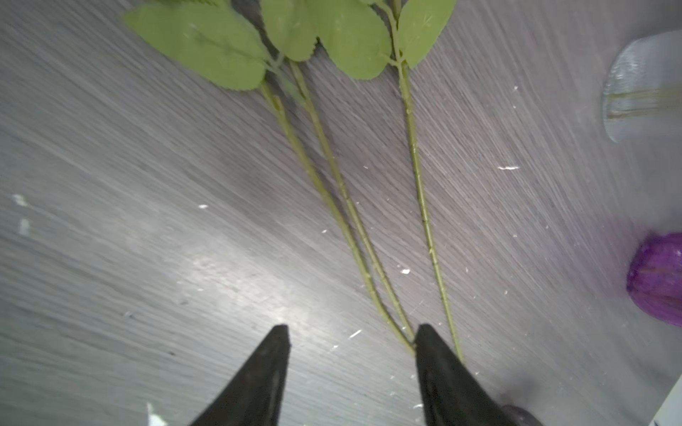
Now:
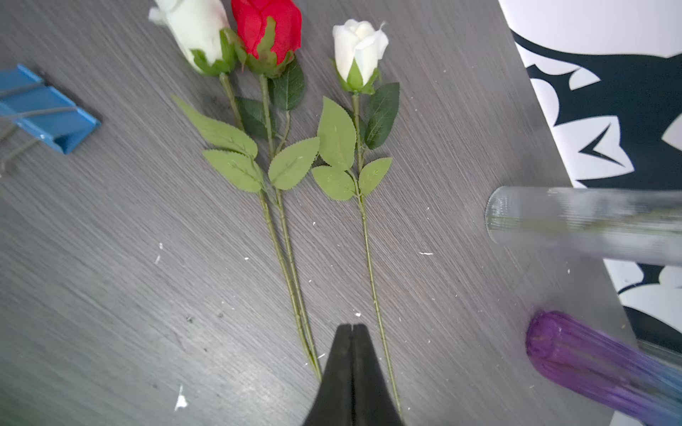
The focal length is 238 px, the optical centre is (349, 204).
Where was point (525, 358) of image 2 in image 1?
[624, 294]
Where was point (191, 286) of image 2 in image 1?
[112, 265]
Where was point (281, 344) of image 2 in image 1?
[292, 327]
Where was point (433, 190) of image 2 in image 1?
[526, 52]
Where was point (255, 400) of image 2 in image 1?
hidden
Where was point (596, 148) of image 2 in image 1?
out of view
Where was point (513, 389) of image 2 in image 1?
[603, 330]
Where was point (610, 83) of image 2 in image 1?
out of view
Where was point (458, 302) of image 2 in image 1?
[549, 236]
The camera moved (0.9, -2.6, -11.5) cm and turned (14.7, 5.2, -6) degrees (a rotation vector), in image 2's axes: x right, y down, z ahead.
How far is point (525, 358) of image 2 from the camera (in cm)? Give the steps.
In image 1: (624, 294)
Lens distortion: small, but non-square pixels can throw off triangulation
Depth by eye ≈ 41.5 cm
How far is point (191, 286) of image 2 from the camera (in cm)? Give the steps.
In image 1: (112, 265)
Lens distortion: small
With the camera's turn undone = (112, 265) rotated by (-14.7, -5.2, 6) degrees = (27, 314)
Shift in x = 27 − 191 = -164 px
Pixels from centre = 27 − 349 = -322 px
Depth = (focal length × move right − pixels from centre × move ahead) ÷ shift = (238 × 0.9 − (-322) × (-11.5)) ÷ (-164) = (214.2 − 3703) ÷ (-164) = -3488.8 ÷ (-164) = 21.3 cm
